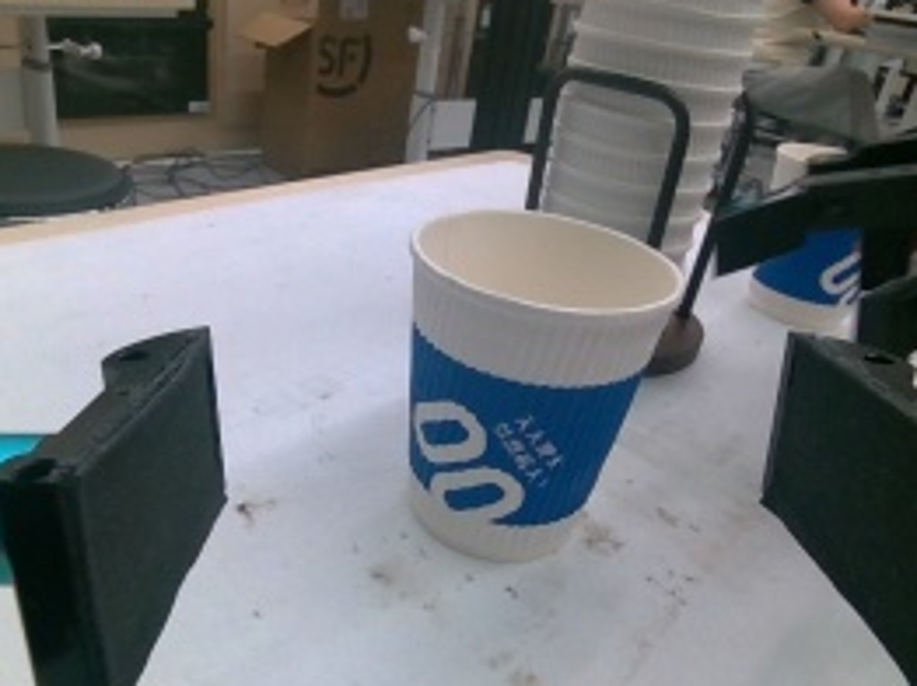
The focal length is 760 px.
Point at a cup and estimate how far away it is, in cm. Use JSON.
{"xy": [505, 341], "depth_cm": 19.4}
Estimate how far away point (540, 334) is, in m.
0.191
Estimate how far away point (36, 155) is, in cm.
122.8
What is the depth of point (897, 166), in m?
0.285
